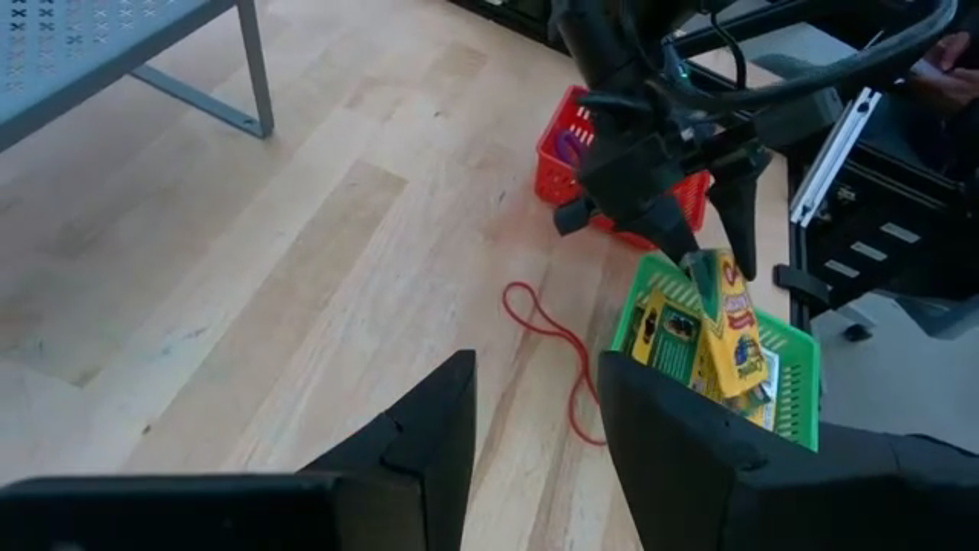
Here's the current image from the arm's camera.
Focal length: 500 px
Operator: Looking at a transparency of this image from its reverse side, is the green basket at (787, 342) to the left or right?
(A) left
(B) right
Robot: A
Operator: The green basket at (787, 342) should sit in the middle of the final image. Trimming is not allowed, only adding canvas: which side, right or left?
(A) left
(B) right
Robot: B
